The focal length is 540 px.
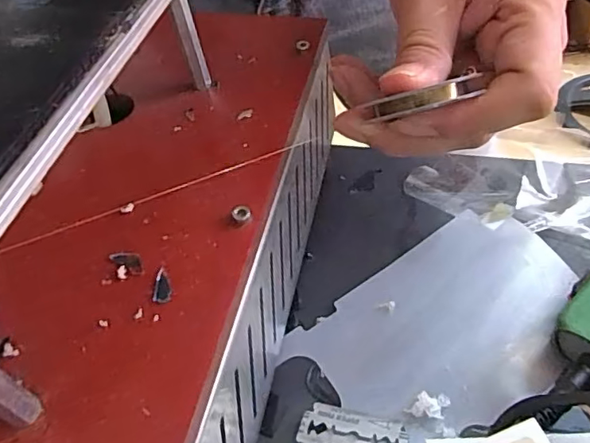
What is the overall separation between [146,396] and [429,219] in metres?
0.169

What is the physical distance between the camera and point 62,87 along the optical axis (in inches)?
6.11

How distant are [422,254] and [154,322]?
139 millimetres

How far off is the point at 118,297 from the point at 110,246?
2.1 cm

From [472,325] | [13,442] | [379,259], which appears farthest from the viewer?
[379,259]

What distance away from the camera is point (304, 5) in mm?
454

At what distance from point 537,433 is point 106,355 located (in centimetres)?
13.0

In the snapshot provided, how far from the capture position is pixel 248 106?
9.06 inches

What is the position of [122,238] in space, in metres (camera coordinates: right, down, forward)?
(-0.057, 0.005, 0.194)

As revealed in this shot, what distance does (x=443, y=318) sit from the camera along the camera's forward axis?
9.39 inches

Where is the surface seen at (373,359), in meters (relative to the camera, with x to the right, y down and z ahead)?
(0.035, 0.060, 0.239)

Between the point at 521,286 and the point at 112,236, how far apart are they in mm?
172

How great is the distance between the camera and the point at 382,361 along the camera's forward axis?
0.237m

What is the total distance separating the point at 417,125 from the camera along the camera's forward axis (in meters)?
0.197

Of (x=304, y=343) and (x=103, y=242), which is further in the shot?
(x=304, y=343)

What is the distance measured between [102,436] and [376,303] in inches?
5.25

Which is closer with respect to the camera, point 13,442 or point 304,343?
point 13,442

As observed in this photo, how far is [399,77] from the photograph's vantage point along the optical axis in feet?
0.612

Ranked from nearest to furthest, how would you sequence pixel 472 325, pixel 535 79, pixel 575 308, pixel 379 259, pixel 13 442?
pixel 13 442 < pixel 535 79 < pixel 575 308 < pixel 472 325 < pixel 379 259

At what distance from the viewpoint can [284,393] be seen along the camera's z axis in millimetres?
238

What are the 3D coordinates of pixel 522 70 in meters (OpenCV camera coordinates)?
(0.082, -0.054, 0.180)

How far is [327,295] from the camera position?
26.1cm

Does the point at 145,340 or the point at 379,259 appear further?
the point at 379,259
